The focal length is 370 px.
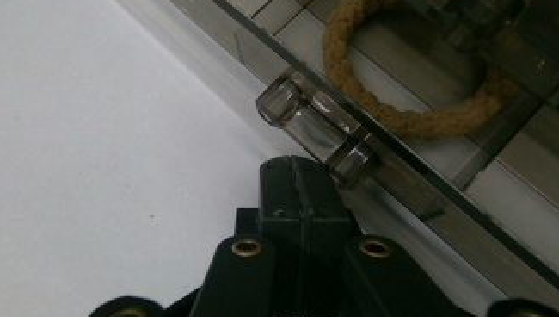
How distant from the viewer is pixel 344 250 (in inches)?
2.82

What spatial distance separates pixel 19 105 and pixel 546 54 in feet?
0.500

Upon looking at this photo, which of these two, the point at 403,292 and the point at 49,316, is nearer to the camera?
the point at 403,292

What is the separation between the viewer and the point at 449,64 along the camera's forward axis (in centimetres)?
12.1

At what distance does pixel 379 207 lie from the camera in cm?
10.7

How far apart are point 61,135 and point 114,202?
32 mm

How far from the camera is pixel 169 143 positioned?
12.1 cm

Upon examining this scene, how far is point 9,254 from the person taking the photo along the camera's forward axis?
11.3cm

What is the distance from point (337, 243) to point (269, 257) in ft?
0.052

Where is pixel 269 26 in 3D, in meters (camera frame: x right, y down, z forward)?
(-0.004, -0.045, 0.129)

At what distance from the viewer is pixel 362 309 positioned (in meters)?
0.063

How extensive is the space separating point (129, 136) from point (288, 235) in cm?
7.3

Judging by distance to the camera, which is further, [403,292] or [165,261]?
[165,261]

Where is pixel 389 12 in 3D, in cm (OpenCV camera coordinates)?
(3.5, -4.7, 12.4)

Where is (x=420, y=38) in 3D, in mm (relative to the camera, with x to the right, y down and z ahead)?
(44, -38, 122)

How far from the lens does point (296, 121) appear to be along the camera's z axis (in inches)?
3.40

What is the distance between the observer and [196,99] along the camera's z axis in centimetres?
12.4

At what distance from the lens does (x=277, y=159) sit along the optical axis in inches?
4.26

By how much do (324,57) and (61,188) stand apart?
0.315 ft

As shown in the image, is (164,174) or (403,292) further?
(164,174)

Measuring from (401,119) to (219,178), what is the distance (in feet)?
0.184
